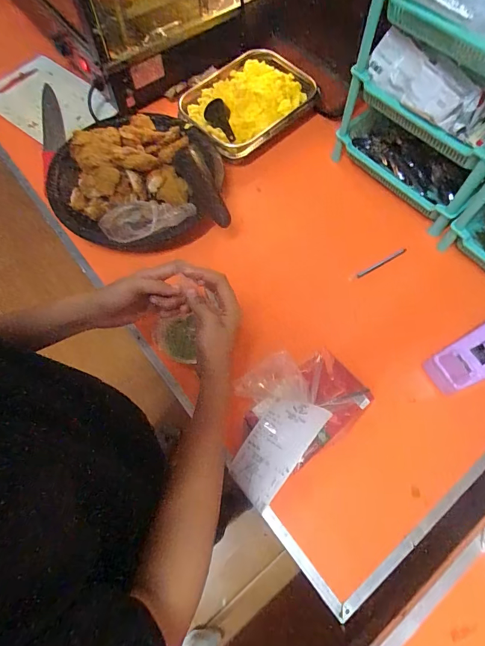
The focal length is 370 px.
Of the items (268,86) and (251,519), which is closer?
(268,86)

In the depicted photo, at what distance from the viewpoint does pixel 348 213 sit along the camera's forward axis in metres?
0.858

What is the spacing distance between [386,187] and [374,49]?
0.256m

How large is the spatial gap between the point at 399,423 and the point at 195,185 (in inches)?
22.95

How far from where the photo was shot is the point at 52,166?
2.646 feet

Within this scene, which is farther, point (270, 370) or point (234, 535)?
point (234, 535)

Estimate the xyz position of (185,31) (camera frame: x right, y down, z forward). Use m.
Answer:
(-0.131, -0.671, 0.856)

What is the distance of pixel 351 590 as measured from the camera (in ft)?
1.724

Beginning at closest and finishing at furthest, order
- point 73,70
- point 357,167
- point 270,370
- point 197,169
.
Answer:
point 270,370, point 197,169, point 357,167, point 73,70

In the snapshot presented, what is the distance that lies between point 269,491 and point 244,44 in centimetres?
100.8

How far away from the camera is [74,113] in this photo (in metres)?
0.920

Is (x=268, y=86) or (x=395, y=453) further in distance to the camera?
(x=268, y=86)

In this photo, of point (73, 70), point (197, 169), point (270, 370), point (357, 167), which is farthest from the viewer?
point (73, 70)

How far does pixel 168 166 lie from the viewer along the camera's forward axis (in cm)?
74.8

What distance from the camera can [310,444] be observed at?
54.4 centimetres

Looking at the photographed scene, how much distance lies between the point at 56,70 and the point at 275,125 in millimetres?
629

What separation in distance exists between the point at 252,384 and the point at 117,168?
0.503m

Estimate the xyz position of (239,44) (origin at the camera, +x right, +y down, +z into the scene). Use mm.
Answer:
(-7, -686, 915)

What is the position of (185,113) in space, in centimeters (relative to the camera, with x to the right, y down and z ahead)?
(-12.8, -47.1, 83.7)

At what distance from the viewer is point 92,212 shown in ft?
2.291

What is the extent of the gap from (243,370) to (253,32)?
840 mm

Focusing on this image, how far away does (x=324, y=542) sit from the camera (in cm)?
57.3

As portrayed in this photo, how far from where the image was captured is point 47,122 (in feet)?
3.070
